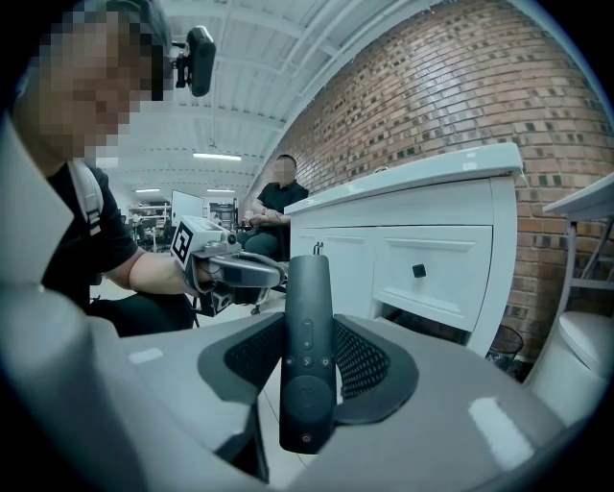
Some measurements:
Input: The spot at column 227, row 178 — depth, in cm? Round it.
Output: 449
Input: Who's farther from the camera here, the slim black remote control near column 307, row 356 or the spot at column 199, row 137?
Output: spot at column 199, row 137
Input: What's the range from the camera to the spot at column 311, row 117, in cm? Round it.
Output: 157
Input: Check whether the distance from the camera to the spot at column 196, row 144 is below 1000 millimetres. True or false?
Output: false
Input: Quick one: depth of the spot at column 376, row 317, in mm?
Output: 435
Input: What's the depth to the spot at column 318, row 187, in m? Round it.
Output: 1.52
